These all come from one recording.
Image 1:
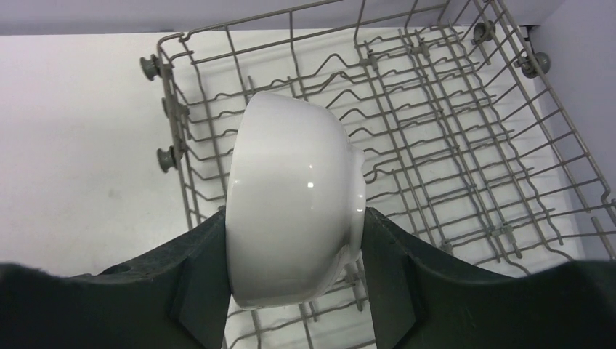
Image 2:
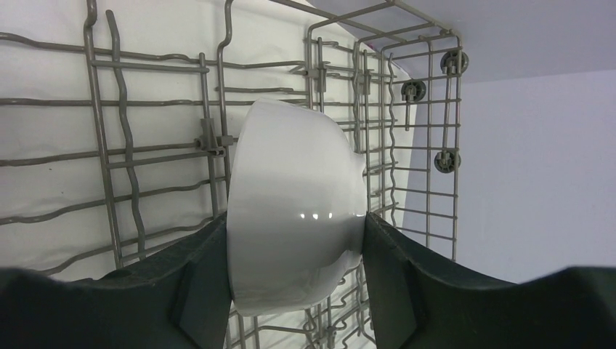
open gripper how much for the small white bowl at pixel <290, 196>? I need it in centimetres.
5.4 cm
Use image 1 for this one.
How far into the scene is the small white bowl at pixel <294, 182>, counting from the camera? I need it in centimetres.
11.6 cm
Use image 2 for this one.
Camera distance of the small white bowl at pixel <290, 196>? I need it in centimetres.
11.4 cm
